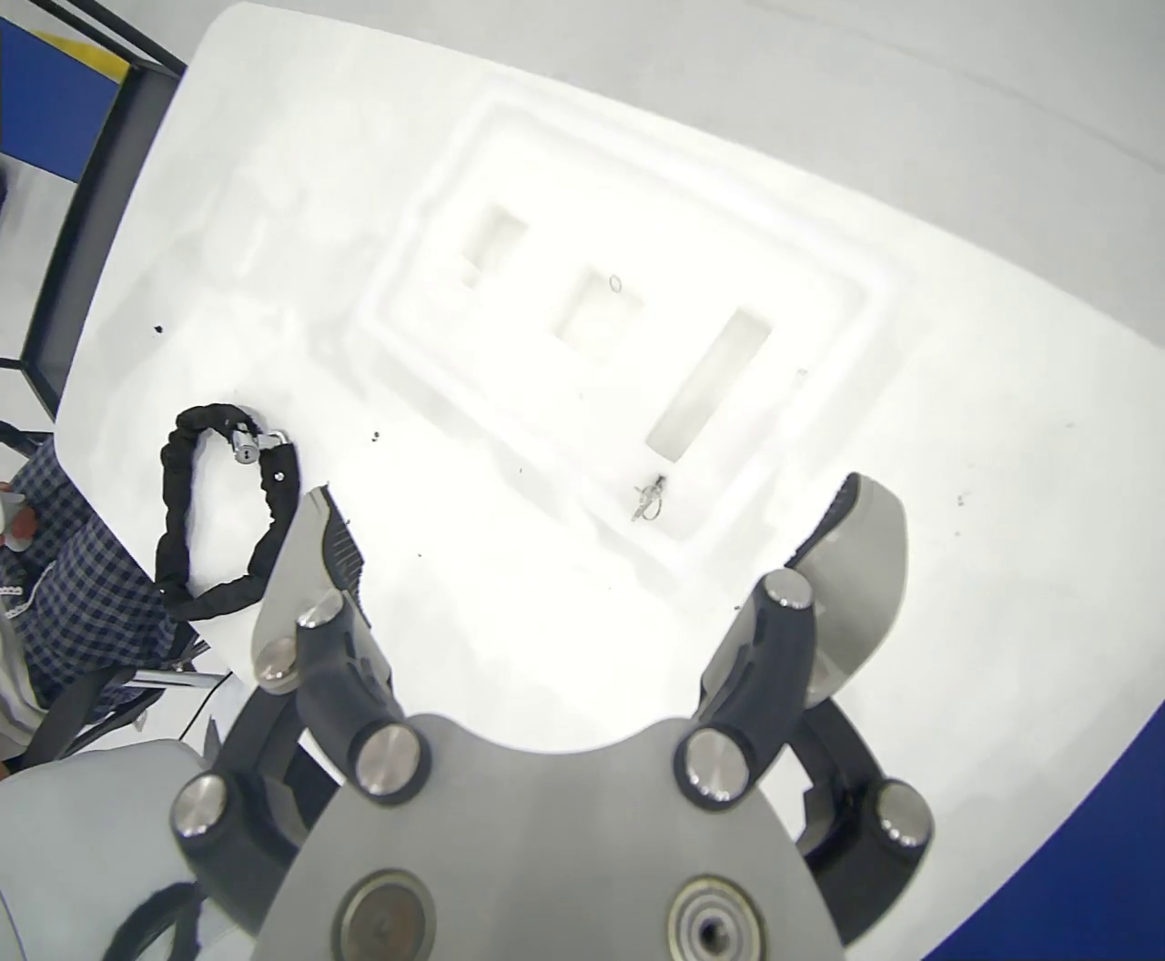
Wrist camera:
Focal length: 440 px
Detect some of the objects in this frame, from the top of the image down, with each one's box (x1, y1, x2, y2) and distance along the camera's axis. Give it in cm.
1. white foam tray: [359, 83, 897, 574]; 26.9 cm
2. silver padlock: [231, 423, 259, 464]; 35.6 cm

